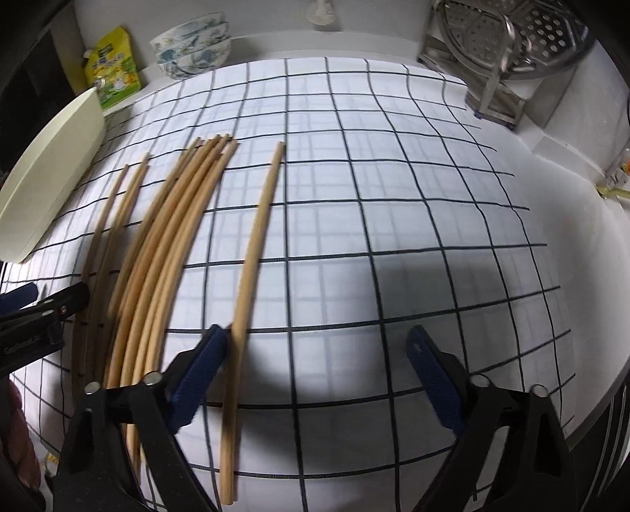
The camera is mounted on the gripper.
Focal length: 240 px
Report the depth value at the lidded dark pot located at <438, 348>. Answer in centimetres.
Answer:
I don't see any lidded dark pot in this image.
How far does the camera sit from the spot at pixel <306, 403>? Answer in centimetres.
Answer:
About 10.3 centimeters.
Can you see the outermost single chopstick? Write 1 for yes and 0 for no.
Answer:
1
